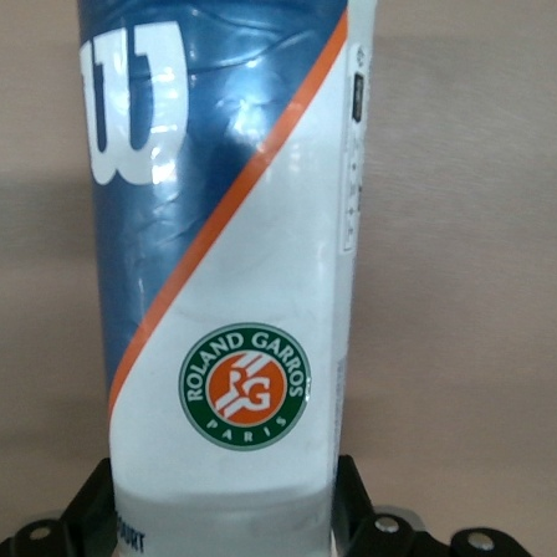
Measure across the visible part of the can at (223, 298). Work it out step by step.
True span ≈ 6.0 cm
Opposite edges: (101, 298), (349, 298)
Apparent span = 349 − 101 = 248 px
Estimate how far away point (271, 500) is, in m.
0.117
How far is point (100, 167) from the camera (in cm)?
10.7
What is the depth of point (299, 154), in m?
0.098
